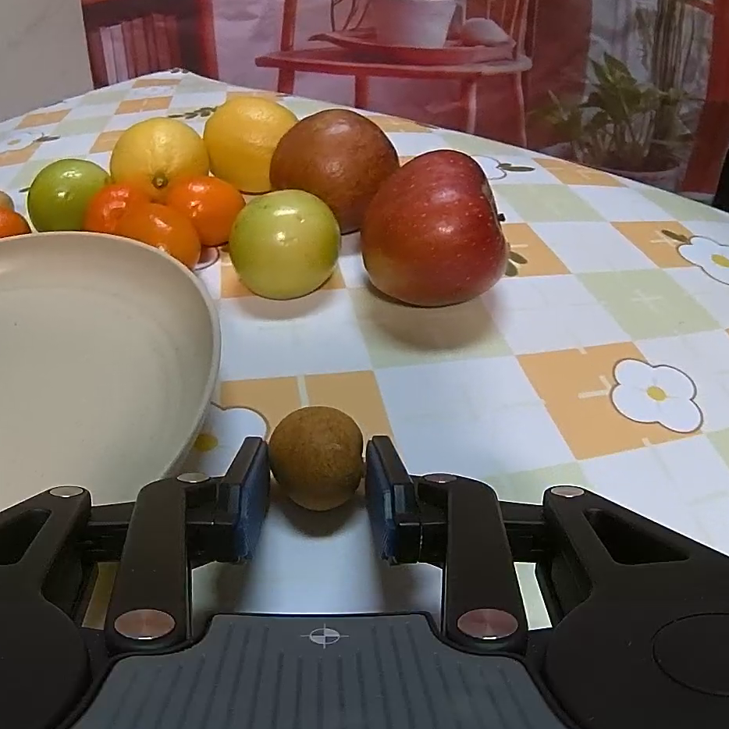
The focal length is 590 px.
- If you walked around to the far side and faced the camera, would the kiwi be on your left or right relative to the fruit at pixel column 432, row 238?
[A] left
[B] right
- [B]
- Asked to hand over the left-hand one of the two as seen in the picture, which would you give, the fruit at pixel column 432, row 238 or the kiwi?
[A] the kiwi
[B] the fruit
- [A]
